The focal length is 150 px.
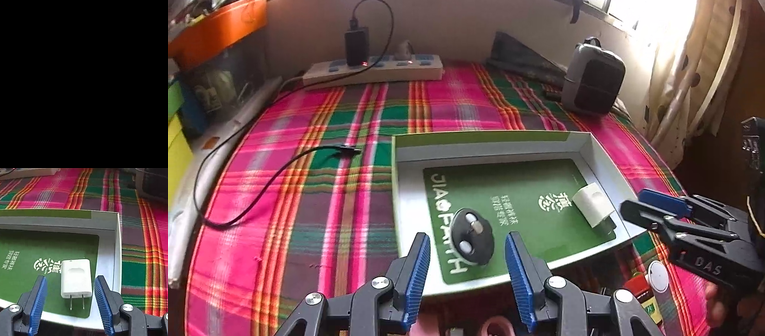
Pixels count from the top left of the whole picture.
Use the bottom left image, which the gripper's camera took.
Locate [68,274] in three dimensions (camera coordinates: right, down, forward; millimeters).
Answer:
(-16, 24, 156)

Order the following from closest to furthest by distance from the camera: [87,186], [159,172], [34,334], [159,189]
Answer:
[34,334] → [159,172] → [159,189] → [87,186]

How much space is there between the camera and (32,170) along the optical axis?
1.133 ft

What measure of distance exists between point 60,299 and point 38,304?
0.241 ft

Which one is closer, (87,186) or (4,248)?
(4,248)

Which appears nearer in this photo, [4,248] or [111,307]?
[111,307]

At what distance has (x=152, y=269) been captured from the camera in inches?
7.05

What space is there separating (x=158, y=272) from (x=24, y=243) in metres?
0.19

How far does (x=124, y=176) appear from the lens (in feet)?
1.12

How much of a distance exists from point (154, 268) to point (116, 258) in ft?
0.18

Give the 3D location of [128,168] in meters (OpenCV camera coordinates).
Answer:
(0.129, -0.228, 0.348)

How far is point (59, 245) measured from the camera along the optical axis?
0.20 m

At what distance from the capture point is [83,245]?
0.20 m

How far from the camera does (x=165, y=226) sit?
22.9 cm

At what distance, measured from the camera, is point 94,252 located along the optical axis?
0.642ft

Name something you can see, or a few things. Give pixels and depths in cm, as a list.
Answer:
- grey heater (163, 169): 21.2 cm
- white charger (76, 277): 15.4 cm

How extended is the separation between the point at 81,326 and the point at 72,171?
0.38 meters

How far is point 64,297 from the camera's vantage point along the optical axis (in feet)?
0.50
